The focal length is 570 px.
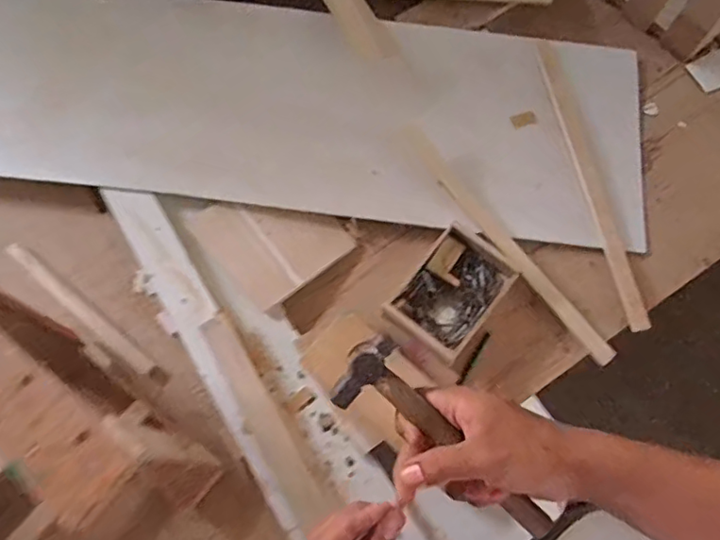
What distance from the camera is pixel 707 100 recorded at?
2.606ft

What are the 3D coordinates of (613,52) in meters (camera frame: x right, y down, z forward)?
(0.369, -0.316, 0.799)

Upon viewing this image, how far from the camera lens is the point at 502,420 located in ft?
1.289

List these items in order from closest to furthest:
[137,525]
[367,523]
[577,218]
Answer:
1. [367,523]
2. [137,525]
3. [577,218]

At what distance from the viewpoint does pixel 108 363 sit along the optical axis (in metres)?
0.678

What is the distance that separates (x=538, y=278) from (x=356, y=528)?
417 millimetres

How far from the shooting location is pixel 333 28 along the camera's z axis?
0.751 metres

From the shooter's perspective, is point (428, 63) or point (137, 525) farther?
point (428, 63)

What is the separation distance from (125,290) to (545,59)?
2.116 feet

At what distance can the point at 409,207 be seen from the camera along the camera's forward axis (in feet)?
2.392

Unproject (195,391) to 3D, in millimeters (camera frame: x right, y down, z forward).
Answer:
(-192, 141, 676)

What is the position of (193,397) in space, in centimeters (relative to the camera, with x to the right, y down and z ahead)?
(-19.3, 14.8, 67.2)

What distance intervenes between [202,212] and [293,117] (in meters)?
0.175

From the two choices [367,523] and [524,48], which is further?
[524,48]

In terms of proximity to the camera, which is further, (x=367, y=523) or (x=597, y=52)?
(x=597, y=52)

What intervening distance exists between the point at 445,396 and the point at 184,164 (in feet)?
1.633

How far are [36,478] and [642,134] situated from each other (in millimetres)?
785

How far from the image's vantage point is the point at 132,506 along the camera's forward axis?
64.2cm

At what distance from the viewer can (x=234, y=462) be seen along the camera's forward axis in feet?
2.134

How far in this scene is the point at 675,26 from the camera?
0.792 m

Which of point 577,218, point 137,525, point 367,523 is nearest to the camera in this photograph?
point 367,523

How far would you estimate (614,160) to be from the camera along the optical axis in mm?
754
